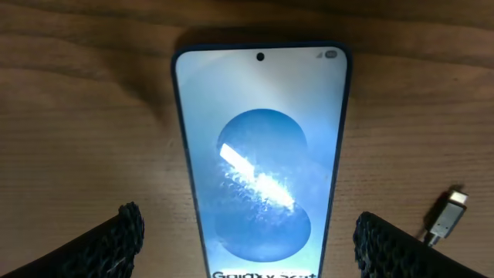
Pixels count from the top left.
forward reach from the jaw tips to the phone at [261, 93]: 3.8 centimetres
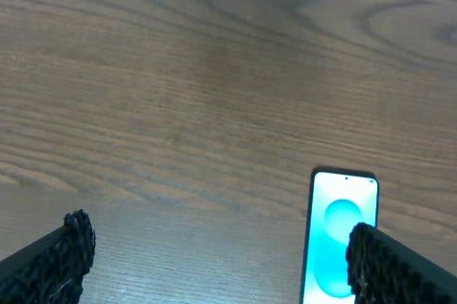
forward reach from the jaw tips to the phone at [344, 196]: 20.7 centimetres
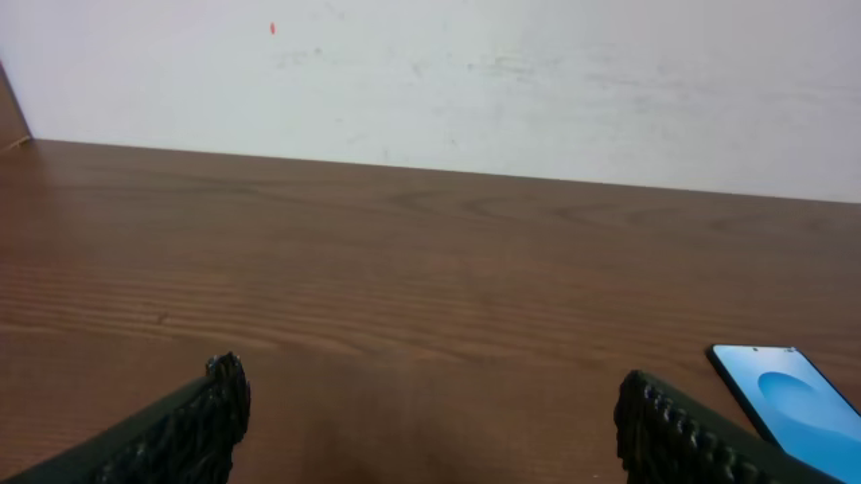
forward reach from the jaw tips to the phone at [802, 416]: 14.1 centimetres
